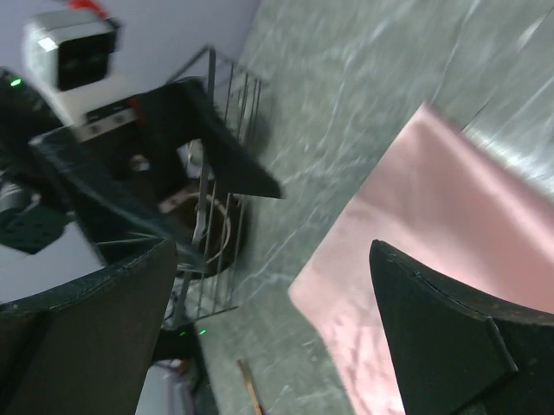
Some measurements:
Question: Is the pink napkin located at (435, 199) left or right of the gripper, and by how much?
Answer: I'd say 13.4 centimeters to the right.

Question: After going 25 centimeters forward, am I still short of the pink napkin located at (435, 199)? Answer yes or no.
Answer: no

